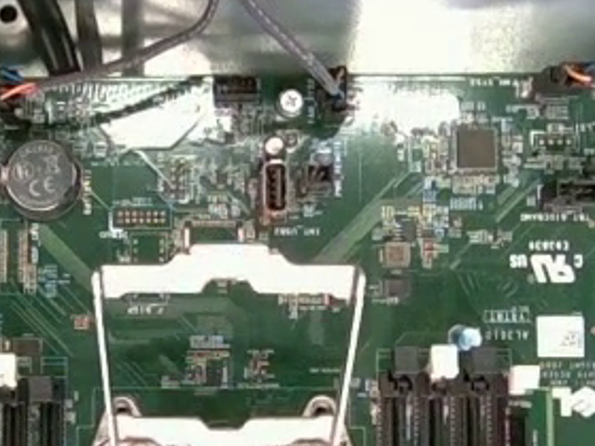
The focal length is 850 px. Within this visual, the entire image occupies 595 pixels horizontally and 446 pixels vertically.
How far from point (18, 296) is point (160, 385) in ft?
0.155

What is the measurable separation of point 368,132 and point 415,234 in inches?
1.25

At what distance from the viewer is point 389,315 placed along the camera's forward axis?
0.785 ft

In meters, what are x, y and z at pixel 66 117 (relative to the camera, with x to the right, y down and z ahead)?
(-0.066, -0.030, 0.238)

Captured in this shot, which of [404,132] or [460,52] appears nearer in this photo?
[404,132]

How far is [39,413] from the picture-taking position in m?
0.220

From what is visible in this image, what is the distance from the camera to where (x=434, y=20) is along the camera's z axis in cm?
26.9

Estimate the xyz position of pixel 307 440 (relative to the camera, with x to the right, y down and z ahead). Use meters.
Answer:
(0.003, 0.059, 0.225)

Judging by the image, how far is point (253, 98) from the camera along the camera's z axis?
24.3cm

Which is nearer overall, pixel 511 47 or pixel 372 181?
pixel 372 181

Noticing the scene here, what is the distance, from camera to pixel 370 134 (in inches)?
9.73

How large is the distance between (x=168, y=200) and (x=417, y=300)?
0.245ft

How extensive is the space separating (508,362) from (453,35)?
0.100 metres

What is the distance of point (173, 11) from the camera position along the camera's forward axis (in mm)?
261

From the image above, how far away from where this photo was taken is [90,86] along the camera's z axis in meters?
0.241

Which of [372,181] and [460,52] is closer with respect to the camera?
[372,181]

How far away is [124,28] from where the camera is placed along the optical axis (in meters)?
0.260

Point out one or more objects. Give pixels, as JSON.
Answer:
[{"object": "cpu cover", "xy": [230, 272]}]
